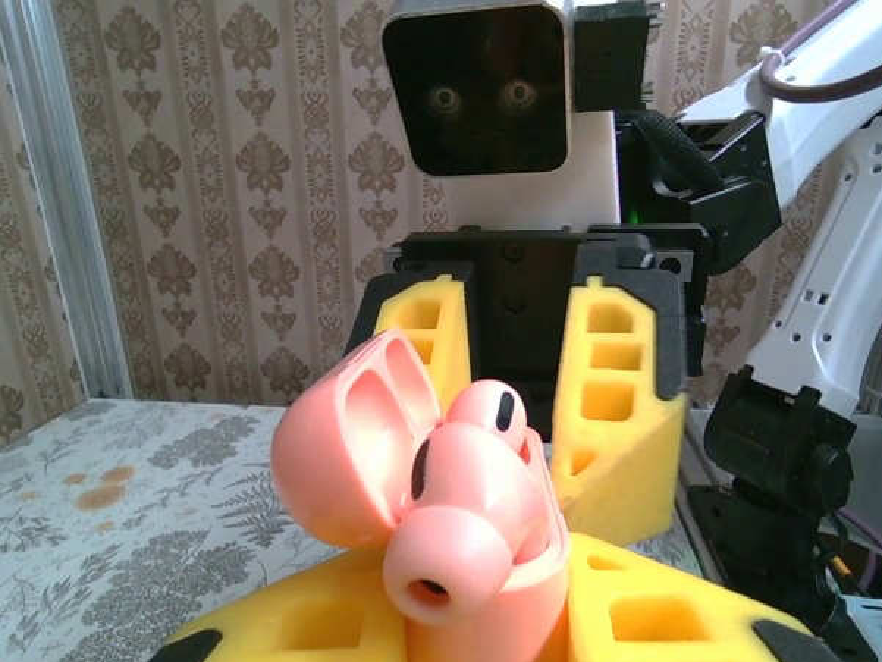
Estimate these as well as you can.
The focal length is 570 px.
**Question:** Would you say the salmon-pink charging case @ <347, 441> is left or right of the gripper?
Options: right | left
**Answer:** left

**Question:** How far is the earbud @ <487, 404> from the fingertips, broken down into sideways, up-down and forward-back?
Options: 0.0cm right / 3.2cm down / 0.3cm back | 0.0cm right / 3.2cm up / 0.3cm back
**Answer:** 0.0cm right / 3.2cm up / 0.3cm back

